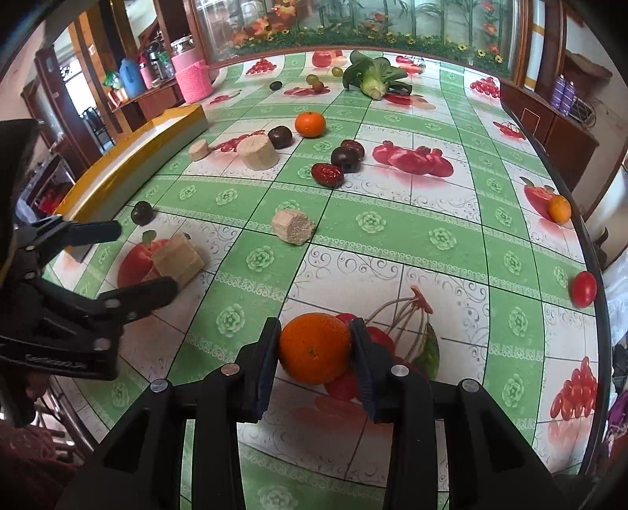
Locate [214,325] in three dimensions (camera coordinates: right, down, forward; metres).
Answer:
(-0.064, 0.042, 0.146)

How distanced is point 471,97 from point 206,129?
1.753 feet

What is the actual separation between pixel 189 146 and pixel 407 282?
0.340 m

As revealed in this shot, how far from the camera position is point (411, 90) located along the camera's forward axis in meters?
0.316

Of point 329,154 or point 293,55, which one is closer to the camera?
point 329,154

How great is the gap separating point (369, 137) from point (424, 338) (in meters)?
0.225

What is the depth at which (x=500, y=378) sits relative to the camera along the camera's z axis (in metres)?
0.103

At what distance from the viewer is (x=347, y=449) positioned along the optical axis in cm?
9.9

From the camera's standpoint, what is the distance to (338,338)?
97 mm

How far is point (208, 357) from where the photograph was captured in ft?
0.439

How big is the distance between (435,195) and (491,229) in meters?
0.060

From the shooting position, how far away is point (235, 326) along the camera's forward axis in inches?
5.66

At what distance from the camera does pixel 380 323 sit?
13.5 centimetres

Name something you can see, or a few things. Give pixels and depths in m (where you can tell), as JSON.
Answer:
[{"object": "orange", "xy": [314, 346], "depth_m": 0.093}, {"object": "tomato", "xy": [583, 289]}]

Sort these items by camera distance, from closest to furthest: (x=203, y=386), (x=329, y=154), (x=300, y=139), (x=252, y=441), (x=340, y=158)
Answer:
(x=203, y=386) < (x=252, y=441) < (x=340, y=158) < (x=329, y=154) < (x=300, y=139)

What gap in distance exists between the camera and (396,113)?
28.5cm

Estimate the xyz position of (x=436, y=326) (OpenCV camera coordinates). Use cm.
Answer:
(7.5, 3.9, 12.8)
